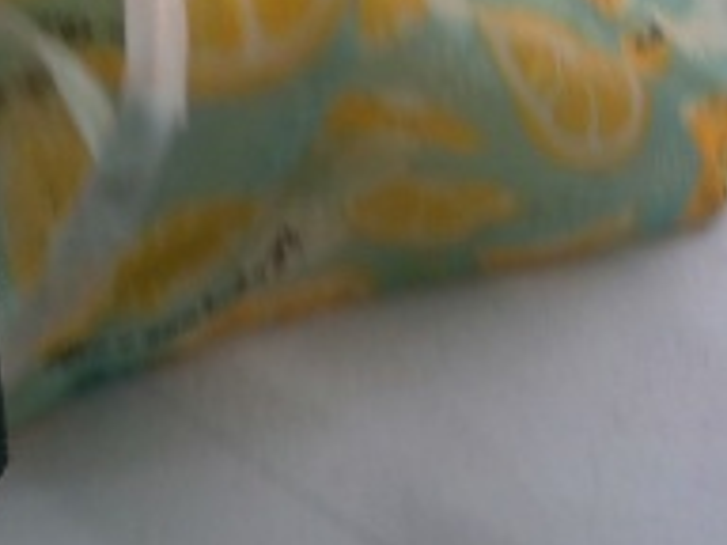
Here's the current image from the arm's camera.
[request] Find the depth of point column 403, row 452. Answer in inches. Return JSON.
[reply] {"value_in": 6.2}
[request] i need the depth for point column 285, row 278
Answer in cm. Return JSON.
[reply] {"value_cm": 16.2}
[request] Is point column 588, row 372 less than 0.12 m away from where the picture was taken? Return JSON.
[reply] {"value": false}
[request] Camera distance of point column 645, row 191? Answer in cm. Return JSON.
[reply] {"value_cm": 17.6}
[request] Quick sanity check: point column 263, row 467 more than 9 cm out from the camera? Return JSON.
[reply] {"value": true}
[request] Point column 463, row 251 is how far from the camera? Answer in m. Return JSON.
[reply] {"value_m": 0.171}
